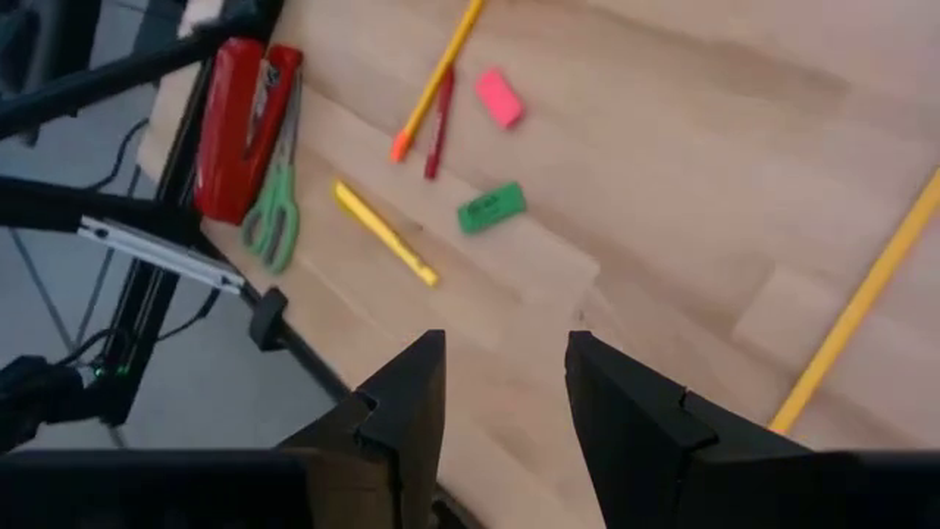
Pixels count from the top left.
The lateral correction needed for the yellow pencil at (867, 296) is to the right.
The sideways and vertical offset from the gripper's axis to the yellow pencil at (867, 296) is 0.179m to the right and 0.035m down.
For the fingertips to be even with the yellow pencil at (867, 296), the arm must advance 0.108m.
